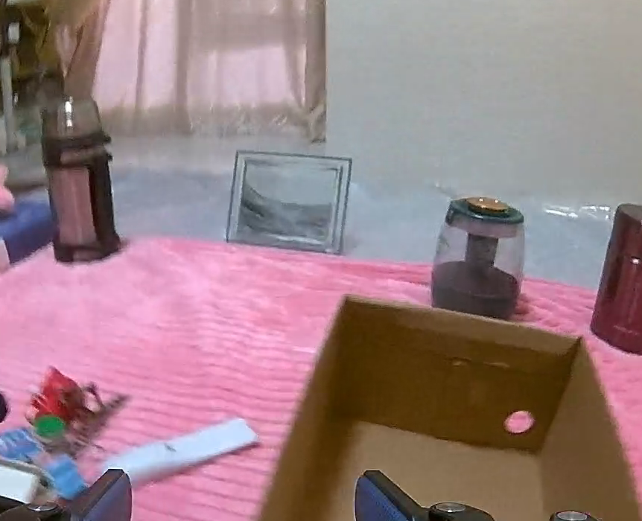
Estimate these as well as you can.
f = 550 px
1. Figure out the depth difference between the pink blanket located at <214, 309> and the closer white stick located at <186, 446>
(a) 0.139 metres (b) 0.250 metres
b
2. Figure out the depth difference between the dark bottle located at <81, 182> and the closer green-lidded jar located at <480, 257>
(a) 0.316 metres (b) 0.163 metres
b
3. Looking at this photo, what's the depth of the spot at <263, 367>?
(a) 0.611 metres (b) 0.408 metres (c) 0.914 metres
a
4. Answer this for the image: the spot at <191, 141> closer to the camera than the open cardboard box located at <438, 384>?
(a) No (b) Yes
a
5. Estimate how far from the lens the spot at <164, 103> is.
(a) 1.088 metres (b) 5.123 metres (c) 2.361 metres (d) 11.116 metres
c
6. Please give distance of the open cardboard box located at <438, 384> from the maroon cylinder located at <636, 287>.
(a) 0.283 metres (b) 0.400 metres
b
